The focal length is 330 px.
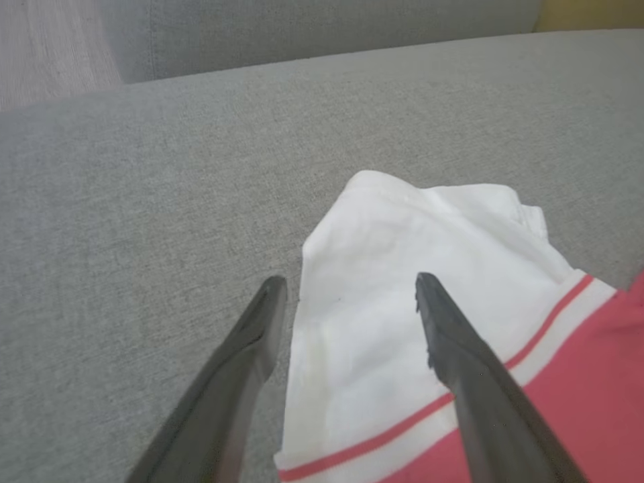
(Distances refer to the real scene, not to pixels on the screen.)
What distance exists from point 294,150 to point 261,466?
0.451ft

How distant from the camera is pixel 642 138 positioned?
0.211m

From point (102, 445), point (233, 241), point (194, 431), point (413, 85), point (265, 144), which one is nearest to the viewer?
point (194, 431)

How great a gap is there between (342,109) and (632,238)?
0.180 meters

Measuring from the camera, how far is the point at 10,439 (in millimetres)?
104

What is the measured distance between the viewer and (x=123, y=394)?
0.113 metres

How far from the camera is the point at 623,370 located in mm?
129

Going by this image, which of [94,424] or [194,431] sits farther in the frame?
[94,424]

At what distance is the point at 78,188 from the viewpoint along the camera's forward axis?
0.150m

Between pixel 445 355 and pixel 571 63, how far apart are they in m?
0.300

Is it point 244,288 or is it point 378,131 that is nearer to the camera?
point 244,288

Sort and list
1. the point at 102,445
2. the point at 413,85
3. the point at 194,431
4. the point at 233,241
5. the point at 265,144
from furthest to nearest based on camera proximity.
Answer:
the point at 413,85, the point at 265,144, the point at 233,241, the point at 102,445, the point at 194,431

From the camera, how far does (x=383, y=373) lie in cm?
11.9

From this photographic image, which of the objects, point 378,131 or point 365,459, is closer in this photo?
point 365,459

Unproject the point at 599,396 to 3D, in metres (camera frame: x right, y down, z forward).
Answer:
(0.115, 0.065, 0.121)

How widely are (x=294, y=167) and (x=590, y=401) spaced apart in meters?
0.166

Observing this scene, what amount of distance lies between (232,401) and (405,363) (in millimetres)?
75

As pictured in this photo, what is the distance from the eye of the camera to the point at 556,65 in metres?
0.244

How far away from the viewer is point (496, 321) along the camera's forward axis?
0.126 metres

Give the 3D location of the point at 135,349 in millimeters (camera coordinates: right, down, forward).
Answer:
(-67, 39, 120)

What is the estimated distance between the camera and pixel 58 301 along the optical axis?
12.6cm

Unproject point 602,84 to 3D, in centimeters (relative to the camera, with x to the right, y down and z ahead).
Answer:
(22.1, -12.5, 23.9)

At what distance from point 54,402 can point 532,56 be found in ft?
1.161
